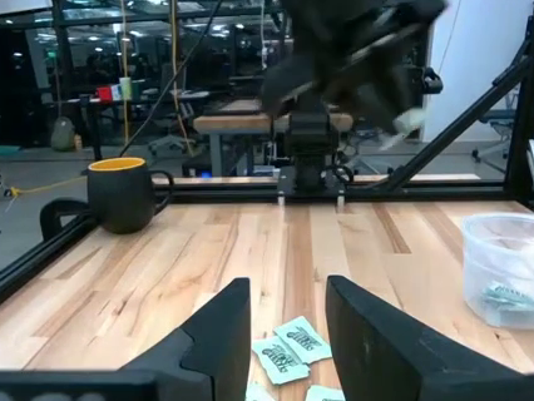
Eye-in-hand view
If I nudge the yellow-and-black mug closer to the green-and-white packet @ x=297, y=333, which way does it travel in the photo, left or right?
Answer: right
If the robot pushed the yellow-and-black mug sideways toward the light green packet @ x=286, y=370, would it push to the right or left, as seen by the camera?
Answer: right
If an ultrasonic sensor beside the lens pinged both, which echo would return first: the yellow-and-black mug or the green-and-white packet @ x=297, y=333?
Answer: the green-and-white packet
